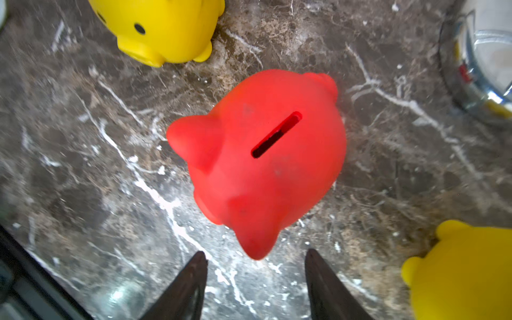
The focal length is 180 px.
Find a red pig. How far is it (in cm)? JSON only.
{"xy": [263, 160], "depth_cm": 9.1}
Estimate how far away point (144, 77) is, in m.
0.217
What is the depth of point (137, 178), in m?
0.215
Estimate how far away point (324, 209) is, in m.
0.186
